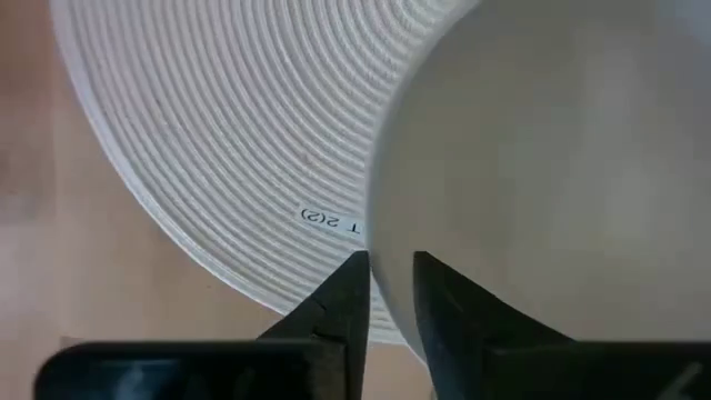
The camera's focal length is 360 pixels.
What's the distance to point (347,25) from the camera position? I need it in centimetres.

16.9 cm.

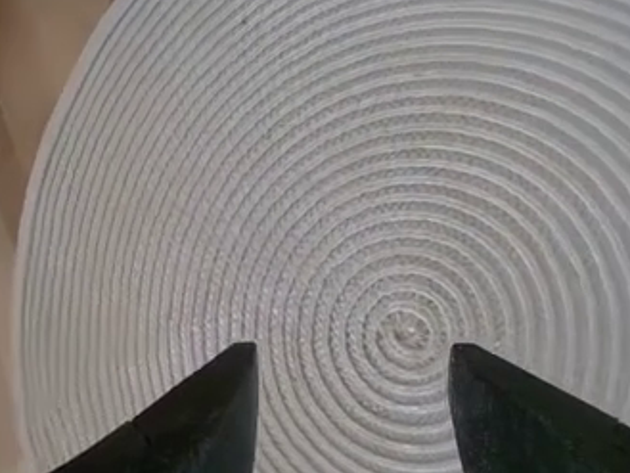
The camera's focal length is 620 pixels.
What's the distance to point (16,424) from the camera position? I need it in centimetres.

27.4 cm.

